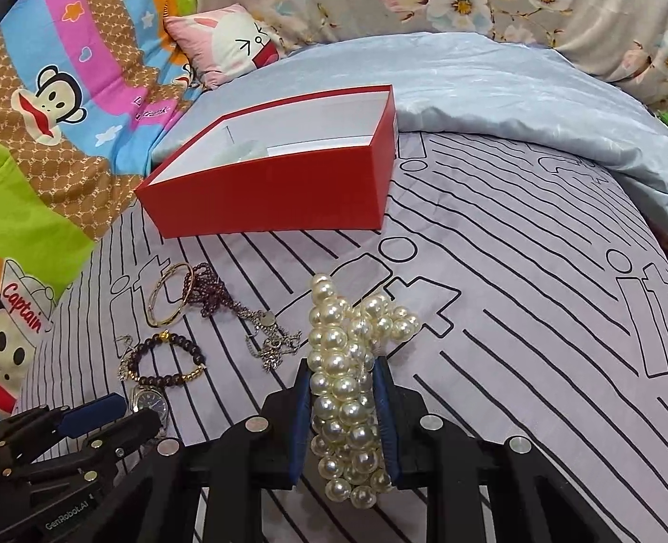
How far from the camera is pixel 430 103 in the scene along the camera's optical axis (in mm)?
290

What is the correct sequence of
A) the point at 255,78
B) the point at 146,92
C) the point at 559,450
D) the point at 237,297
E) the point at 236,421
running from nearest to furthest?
the point at 559,450 < the point at 236,421 < the point at 237,297 < the point at 146,92 < the point at 255,78

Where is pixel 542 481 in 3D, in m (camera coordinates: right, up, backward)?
(0.049, -0.048, -0.042)

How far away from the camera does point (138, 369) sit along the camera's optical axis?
0.571 feet

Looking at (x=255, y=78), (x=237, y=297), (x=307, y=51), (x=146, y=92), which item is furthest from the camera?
(x=307, y=51)

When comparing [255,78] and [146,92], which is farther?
[255,78]

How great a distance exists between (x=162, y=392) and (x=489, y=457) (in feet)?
0.611

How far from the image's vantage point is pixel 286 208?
0.700 ft

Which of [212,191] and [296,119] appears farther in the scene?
[296,119]

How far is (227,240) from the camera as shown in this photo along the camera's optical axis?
241 mm

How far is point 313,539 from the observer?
0.091 m

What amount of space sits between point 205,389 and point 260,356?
0.042m

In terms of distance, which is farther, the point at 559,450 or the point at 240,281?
the point at 240,281

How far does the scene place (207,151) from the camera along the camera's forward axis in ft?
1.068

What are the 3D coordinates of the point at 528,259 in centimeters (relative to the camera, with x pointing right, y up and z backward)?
(12.7, 1.0, -16.4)

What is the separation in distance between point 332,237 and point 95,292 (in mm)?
270

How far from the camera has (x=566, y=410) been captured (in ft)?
0.327

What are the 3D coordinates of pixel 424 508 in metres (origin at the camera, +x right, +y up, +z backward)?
(0.039, -0.102, -0.092)

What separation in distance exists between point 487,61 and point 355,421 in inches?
31.46

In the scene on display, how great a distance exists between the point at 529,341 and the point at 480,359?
1.24 inches

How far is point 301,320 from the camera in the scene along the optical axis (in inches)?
6.78

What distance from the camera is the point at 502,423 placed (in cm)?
10.8

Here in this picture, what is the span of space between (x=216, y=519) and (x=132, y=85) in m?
0.865
